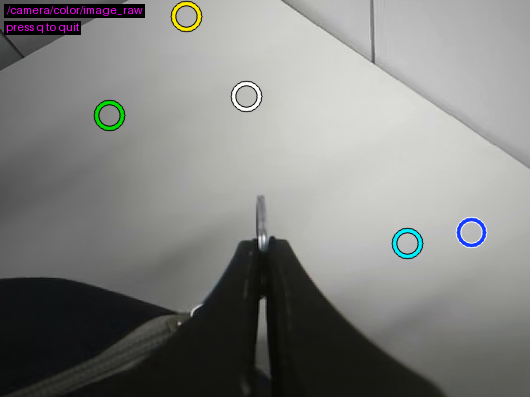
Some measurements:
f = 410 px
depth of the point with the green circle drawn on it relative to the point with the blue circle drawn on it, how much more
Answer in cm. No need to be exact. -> 20
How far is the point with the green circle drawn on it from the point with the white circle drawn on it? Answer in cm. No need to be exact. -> 18
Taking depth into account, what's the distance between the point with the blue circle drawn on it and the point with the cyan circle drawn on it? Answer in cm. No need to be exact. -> 5
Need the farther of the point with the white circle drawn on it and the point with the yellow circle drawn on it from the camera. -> point with the yellow circle drawn on it
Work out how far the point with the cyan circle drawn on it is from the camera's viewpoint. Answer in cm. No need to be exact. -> 32
